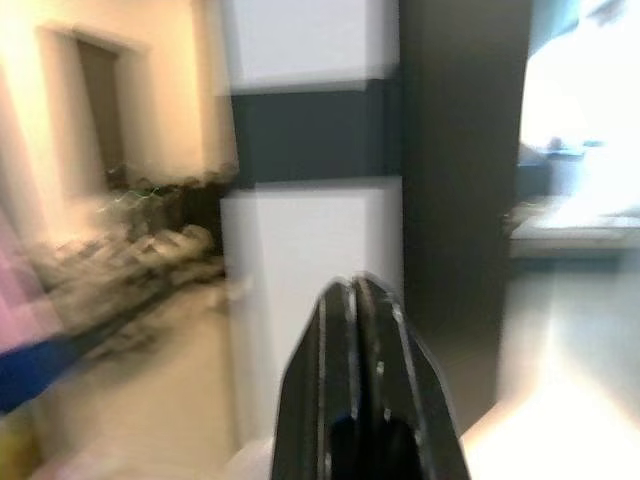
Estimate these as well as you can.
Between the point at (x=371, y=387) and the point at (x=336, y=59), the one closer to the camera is the point at (x=371, y=387).
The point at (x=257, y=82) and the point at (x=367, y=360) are 34in apart.
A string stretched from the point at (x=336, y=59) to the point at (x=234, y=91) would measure 9in.
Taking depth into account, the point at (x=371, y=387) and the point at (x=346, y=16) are 34in apart.
